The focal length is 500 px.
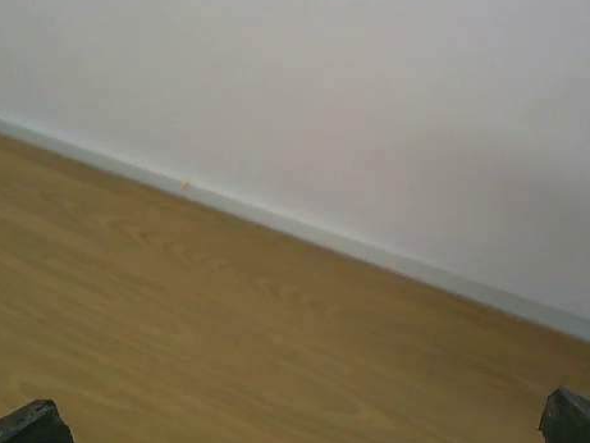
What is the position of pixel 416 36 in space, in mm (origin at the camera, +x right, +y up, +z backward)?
(77, 117, -324)

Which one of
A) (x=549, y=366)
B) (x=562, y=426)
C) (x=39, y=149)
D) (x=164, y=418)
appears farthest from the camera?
(x=39, y=149)

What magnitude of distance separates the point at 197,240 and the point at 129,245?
0.064 metres

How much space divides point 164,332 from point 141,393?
0.179ft

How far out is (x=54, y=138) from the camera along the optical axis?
59.2cm

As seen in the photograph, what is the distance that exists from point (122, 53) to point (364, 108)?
227 mm

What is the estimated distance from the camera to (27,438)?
0.256 ft

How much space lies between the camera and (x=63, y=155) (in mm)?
569

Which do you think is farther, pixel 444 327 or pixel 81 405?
pixel 444 327

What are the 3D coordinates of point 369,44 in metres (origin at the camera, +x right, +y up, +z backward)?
(0.050, 0.119, -0.342)

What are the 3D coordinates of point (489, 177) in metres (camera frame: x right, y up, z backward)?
(0.144, 0.032, -0.370)

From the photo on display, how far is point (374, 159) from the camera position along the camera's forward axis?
40.7cm

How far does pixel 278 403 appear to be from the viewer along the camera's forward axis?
14.34 inches

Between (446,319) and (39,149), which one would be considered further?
(39,149)

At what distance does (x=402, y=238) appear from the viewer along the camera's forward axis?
45.4 centimetres

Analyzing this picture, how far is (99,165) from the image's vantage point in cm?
55.8

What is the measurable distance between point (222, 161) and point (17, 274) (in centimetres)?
21.2

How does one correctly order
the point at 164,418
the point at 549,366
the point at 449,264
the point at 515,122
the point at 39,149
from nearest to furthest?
the point at 515,122 → the point at 164,418 → the point at 549,366 → the point at 449,264 → the point at 39,149

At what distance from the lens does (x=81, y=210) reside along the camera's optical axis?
50.7cm

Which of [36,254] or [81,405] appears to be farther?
[36,254]

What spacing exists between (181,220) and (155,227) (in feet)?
0.083

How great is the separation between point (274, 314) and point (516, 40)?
0.874 feet

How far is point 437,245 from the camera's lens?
1.443 feet
